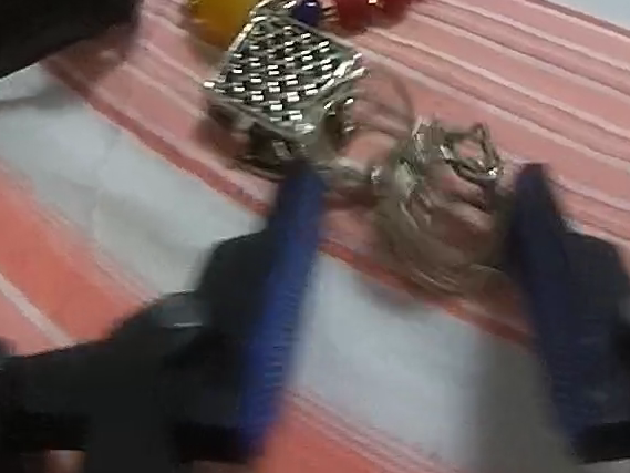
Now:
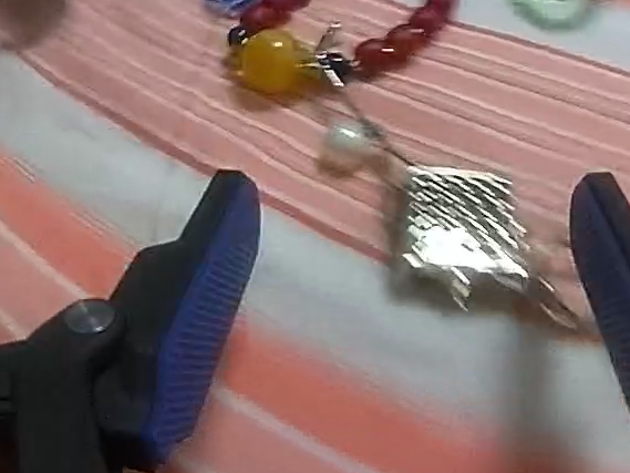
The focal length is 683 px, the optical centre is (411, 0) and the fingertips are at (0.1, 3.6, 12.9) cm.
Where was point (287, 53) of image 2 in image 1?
out of view
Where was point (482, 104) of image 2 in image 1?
[481, 72]
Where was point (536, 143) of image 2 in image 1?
[544, 124]
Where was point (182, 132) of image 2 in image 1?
[128, 94]
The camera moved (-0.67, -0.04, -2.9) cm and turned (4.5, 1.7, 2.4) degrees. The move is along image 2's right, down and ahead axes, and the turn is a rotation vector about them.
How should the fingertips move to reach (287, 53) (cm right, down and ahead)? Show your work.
In image 1: out of view, so can't triangulate
Estimated depth ≈ 17.4 cm
Right of the camera = (x − centre x) × depth ÷ focal length = (287 − 411) × 17.4 ÷ 683 = -3.2 cm
Down from the camera = (y − centre y) × depth ÷ focal length = (53 − 0) × 17.4 ÷ 683 = 1.4 cm
Offset = (right, down, depth) − fingertips = (-3.2, 1.4, 17.4) − (0.1, 3.6, 12.9) = (-3.3, -2.2, 4.5) cm
Between the fingers? no
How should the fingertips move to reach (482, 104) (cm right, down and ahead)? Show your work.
In image 1: (481, 72)
Lens distortion: small
With the camera's turn undone = (481, 72) rotated by (-4.5, -1.7, -2.4) degrees = (465, 124)
Disparity in y = 124 − 104 = 20 px
Pixels from centre = 124 − 0 = 124 px
Depth = (focal length × move down − pixels from centre × move ahead) ÷ disparity = (683 × (-0.04) − 124 × (-2.9)) ÷ 20 = (-27.32 − (-359.6)) ÷ 20 = 332.28 ÷ 20 = 16.6 cm
Right of the camera = (x − centre x) × depth ÷ focal length = (482 − 411) × 16.6 ÷ 683 = 1.7 cm
Down from the camera = (y − centre y) × depth ÷ focal length = (104 − 0) × 16.6 ÷ 683 = 2.5 cm
Offset = (right, down, depth) − fingertips = (1.7, 2.5, 16.6) − (0.1, 3.6, 12.9) = (1.6, -1.1, 3.7) cm
Between the fingers? no
